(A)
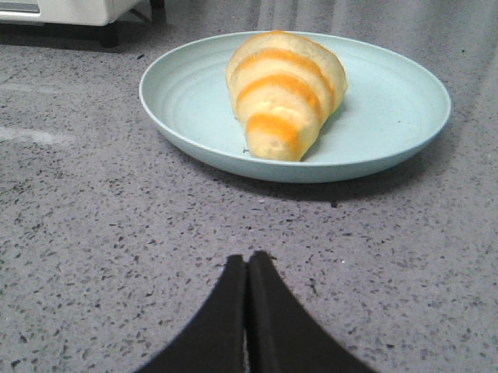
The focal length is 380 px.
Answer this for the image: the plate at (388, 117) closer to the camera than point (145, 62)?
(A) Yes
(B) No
A
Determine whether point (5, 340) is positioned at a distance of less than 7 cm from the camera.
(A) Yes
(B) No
B
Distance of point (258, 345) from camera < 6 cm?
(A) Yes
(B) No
B
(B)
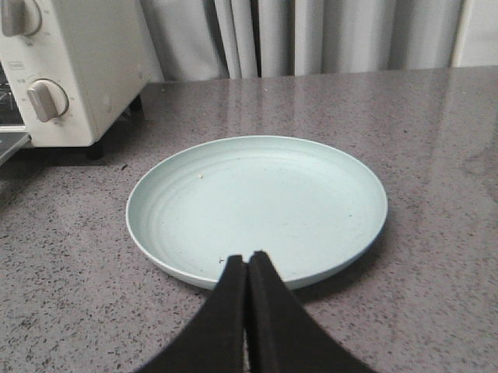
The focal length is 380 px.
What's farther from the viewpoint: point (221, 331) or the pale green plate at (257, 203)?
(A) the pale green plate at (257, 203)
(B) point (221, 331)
A
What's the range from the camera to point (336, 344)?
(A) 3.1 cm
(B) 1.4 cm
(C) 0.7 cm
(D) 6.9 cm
D
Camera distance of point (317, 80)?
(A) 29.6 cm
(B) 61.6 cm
B
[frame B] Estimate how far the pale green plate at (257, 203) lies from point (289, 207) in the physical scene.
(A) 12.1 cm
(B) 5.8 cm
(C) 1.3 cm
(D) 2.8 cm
D
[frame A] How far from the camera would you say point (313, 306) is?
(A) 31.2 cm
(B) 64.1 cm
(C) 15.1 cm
C
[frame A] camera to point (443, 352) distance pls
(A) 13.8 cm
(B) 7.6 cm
A
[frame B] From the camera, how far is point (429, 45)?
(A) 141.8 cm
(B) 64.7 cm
B
